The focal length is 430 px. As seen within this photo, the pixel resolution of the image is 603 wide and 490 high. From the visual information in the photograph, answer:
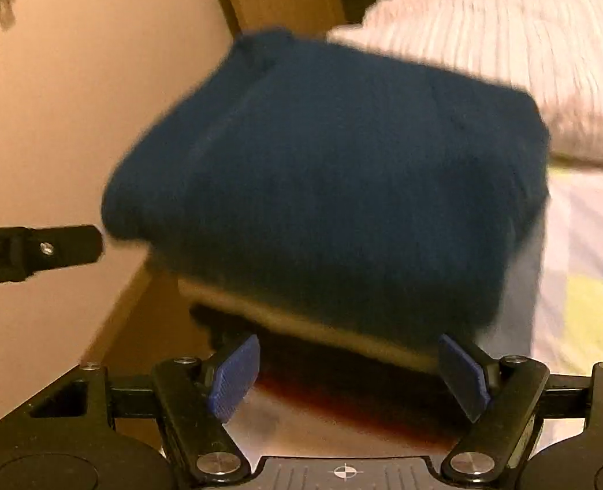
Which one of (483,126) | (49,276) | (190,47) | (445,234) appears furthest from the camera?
(190,47)

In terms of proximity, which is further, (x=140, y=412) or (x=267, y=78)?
(x=267, y=78)

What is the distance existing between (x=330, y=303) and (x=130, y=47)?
50.01 inches

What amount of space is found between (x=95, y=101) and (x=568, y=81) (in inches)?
47.19

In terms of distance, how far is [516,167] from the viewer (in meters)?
0.220

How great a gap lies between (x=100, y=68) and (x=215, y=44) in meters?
0.544

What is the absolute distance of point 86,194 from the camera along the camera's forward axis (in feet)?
3.782

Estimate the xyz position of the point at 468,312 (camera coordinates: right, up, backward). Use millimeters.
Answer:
(88, -37, -210)

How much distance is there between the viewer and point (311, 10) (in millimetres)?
1836

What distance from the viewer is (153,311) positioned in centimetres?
134.3

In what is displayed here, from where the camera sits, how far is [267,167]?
24.0 cm

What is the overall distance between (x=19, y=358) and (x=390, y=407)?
1.121m

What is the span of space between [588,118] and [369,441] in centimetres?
54.7

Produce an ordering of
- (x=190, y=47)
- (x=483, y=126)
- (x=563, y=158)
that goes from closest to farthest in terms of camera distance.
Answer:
(x=483, y=126) → (x=563, y=158) → (x=190, y=47)

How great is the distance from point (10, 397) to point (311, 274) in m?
1.200

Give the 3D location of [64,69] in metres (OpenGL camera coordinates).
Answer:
(-0.682, 0.481, -0.986)

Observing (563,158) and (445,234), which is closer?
(445,234)

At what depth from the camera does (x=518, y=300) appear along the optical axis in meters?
0.248

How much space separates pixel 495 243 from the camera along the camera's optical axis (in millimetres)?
204

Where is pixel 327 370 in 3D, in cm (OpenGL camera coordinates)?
(2.1, -10.5, -34.1)

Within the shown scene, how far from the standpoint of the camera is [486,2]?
2.245 feet

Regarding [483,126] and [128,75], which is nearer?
[483,126]

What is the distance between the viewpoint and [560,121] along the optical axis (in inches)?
21.15
